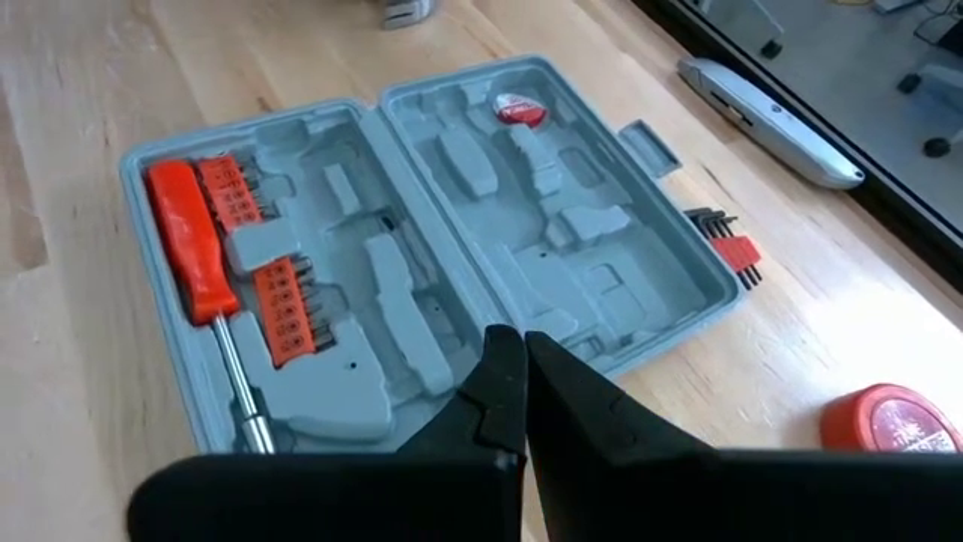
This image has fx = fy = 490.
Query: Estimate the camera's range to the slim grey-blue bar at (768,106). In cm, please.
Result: roughly 35.0 centimetres
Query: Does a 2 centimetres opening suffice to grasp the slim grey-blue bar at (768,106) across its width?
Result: no
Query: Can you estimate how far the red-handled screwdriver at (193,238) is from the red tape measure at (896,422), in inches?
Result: roughly 13.3 inches
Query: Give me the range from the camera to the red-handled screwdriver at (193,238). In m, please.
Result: roughly 0.224 metres
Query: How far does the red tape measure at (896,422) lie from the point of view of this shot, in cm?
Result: roughly 22.8 centimetres
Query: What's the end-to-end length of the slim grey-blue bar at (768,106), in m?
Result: roughly 0.152 metres
